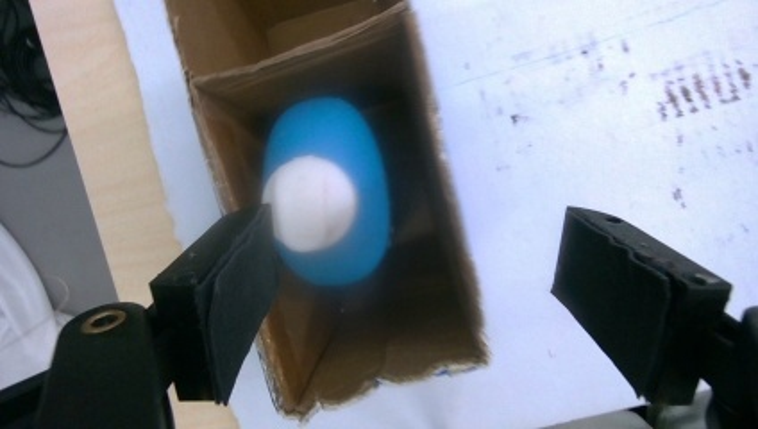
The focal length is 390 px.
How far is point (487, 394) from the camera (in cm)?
32.7
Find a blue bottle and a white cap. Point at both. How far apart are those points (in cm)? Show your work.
Blue bottle: at (333, 192), depth ≈ 13.0 cm
White cap: at (310, 204), depth ≈ 12.7 cm
Offset in the image plane ≈ 0.8 cm
Depth offset = 13.0 − 12.7 = 0.3 cm
Distance = √(offset in the image plane² + depth offset²) = √(0.8² + 0.3²) = 0.9 cm
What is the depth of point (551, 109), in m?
0.314
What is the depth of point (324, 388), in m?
0.177
